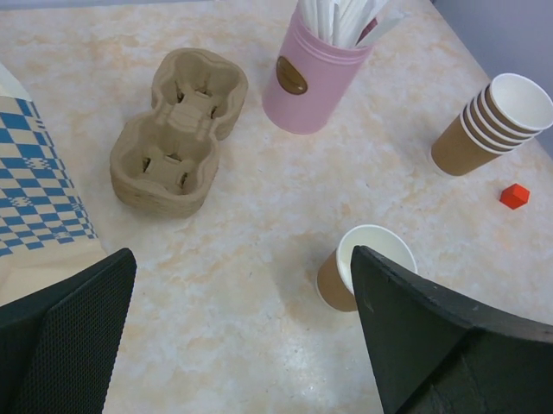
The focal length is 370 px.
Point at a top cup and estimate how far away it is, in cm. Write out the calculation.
Pixel: (520, 103)
Endpoints: (490, 85), (550, 125)
Apparent size = √((550 - 490)² + (125 - 85)²) = 72 px
Actual size ≈ 8.5 cm
Depth = focal length × actual size / apparent size = 370 × 8.5 / 72 = 43.7 cm
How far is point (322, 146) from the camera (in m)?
0.548
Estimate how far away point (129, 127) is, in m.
0.392
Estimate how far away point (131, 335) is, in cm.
38.5
